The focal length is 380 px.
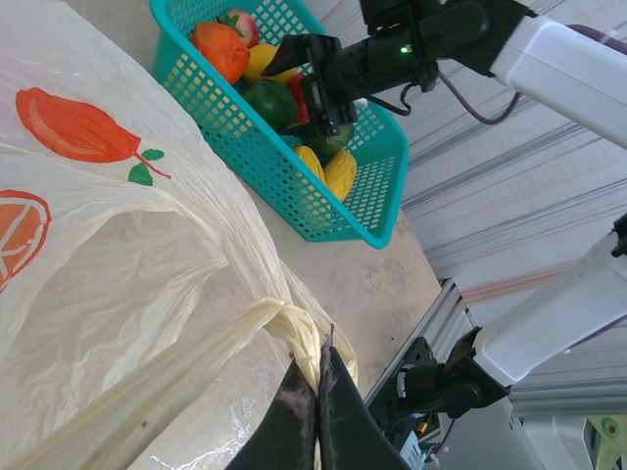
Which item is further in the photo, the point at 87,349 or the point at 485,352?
the point at 485,352

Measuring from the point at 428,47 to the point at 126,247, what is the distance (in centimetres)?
33.0

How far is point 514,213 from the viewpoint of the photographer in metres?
0.689

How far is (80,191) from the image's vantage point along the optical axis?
0.214 meters

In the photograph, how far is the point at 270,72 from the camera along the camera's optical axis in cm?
47.0

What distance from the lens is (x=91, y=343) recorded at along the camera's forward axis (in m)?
0.285

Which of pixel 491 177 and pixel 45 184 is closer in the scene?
pixel 45 184

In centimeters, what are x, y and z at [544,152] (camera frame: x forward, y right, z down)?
(63.6, 39.4, -13.5)

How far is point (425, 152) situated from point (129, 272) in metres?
0.597

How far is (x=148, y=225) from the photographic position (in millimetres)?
351

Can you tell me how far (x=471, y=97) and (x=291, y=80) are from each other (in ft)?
1.125

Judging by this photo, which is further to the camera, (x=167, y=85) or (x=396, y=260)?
(x=396, y=260)

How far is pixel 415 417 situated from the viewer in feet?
1.742

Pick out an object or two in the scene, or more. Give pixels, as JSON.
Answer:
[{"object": "plastic bag", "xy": [107, 225]}]

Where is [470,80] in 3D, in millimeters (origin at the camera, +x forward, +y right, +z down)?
(664, 282, -266)

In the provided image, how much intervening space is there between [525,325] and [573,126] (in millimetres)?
378

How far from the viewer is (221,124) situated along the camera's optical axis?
1.347 feet

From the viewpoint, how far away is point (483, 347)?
445 millimetres
